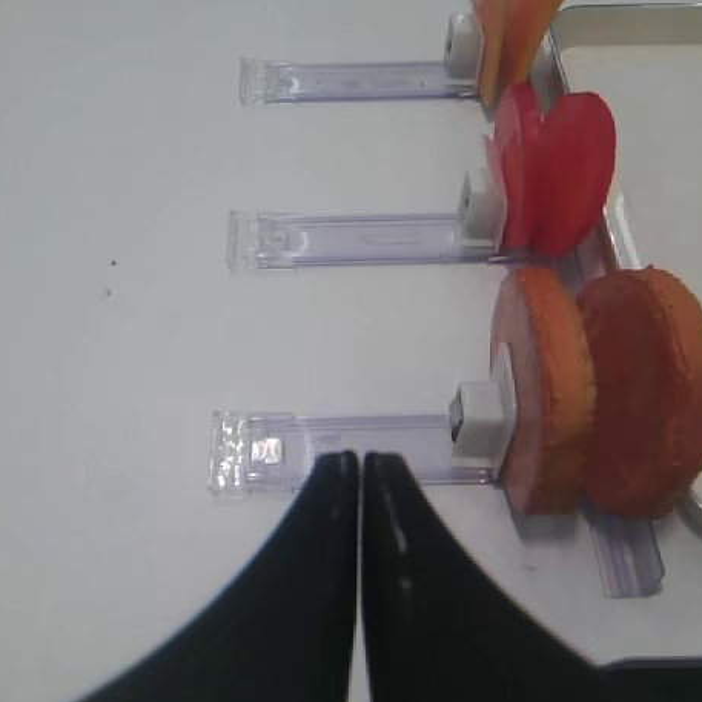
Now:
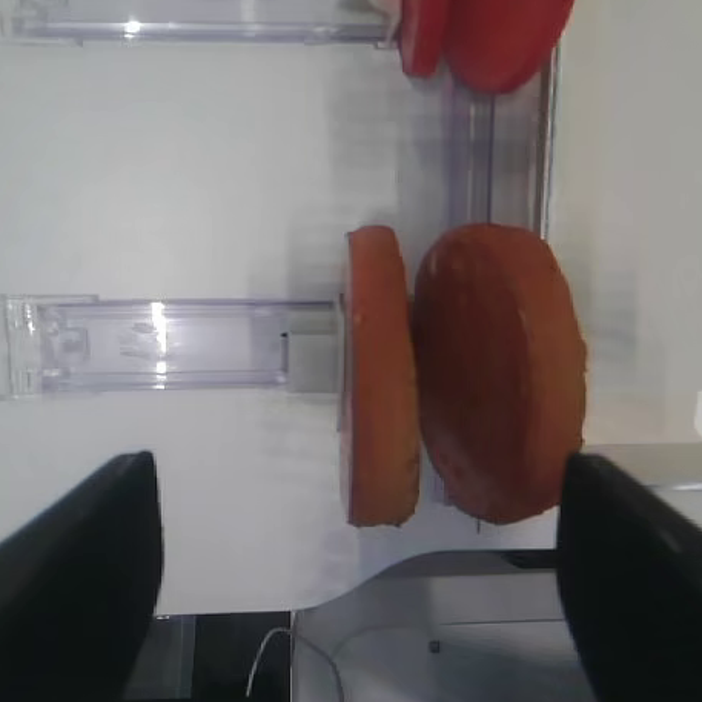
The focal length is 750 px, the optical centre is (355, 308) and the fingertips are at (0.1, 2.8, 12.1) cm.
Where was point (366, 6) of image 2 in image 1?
[479, 237]
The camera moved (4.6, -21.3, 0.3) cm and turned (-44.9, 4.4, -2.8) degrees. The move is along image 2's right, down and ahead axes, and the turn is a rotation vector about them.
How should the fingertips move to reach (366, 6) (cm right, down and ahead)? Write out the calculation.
Match in image 1: (479, 237)
Lens distortion: small
With the camera's turn undone = (479, 237) rotated by (44.9, -4.4, 2.8) degrees = (493, -577)
Shift in y = -577 − 6 = -583 px
Pixels from centre = -577 − 308 = -885 px
Depth = (focal length × move down − pixels from centre × move ahead) / shift = (750 × (-21.3) − (-885) × 0.3) / (-583) = (-15975 − (-265.5)) / (-583) = -15709.5 / (-583) = 26.9 cm
Right of the camera = (x − centre x) × depth / focal length = (366 − 355) × 26.9 / 750 = 0.4 cm
Down from the camera = (y − centre y) × depth / focal length = (6 − 308) × 26.9 / 750 = -10.8 cm
Offset = (right, down, depth) − fingertips = (0.4, -10.8, 26.9) − (0.1, 2.8, 12.1) = (0.3, -13.6, 14.8) cm
Between the fingers? no
